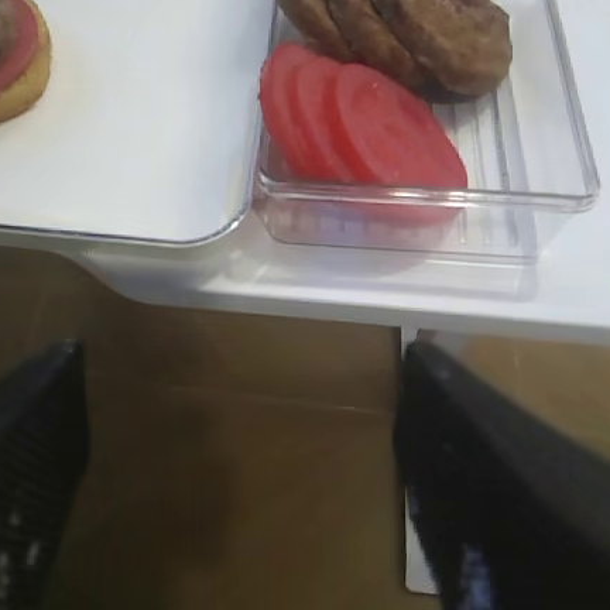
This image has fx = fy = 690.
**Is the brown meat patty at pixel [431, 2] to your left, gripper-wise? Reply YES or NO.**
NO.

**Is the tray at pixel [521, 143] to your left, gripper-wise? Reply YES or NO.**
NO.

**How far must you still advance to be level with the tray at pixel [521, 143]?**
About 23.3 centimetres.

**Given the gripper's current pointing direction, how far ahead of the fingertips is the brown meat patty at pixel [431, 2]?**
About 23.8 centimetres.

**How far up or down in the gripper frame must the TCP shift to be aligned with the brown meat patty at pixel [431, 2]?**
Up 5.7 centimetres.

